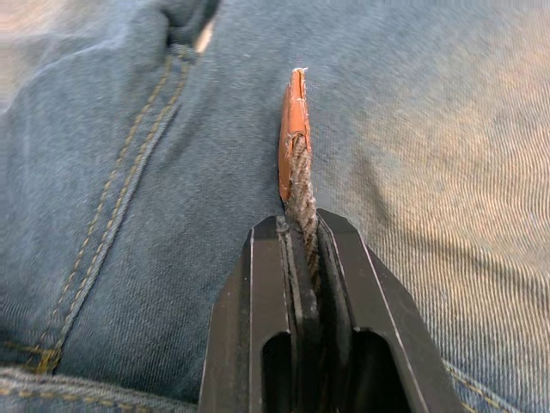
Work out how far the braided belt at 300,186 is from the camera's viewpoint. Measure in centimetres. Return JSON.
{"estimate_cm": 8.2}
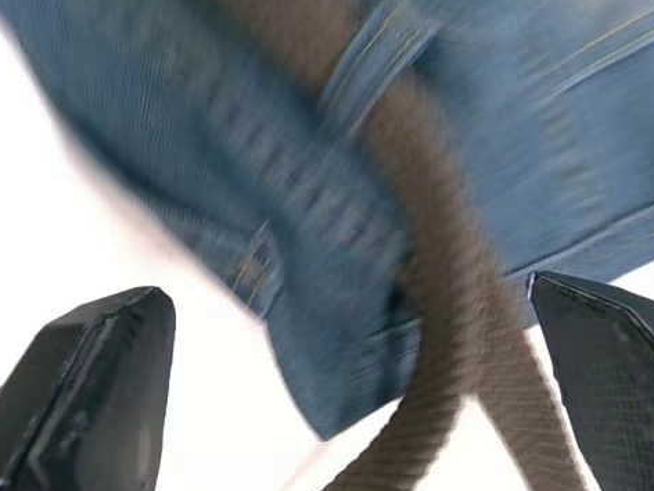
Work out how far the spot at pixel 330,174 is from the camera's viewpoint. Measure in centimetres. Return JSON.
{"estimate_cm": 12.9}
